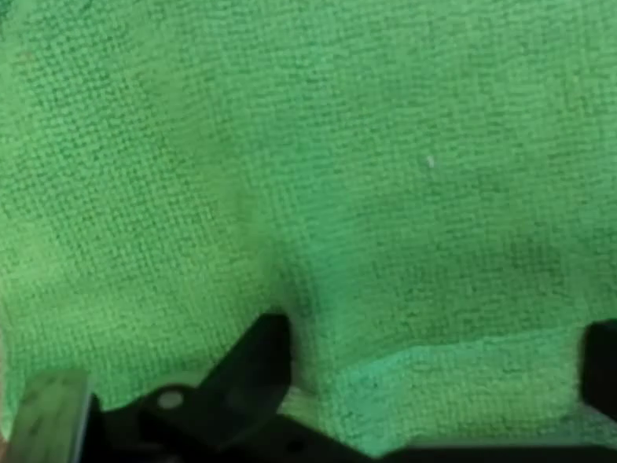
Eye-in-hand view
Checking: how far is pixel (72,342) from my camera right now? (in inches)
5.9 inches
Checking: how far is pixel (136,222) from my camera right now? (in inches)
5.6 inches
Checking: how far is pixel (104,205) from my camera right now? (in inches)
5.6 inches
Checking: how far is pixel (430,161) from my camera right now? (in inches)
5.3 inches
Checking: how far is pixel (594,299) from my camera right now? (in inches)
5.3 inches
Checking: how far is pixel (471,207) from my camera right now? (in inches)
5.3 inches
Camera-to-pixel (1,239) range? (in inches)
5.9 inches
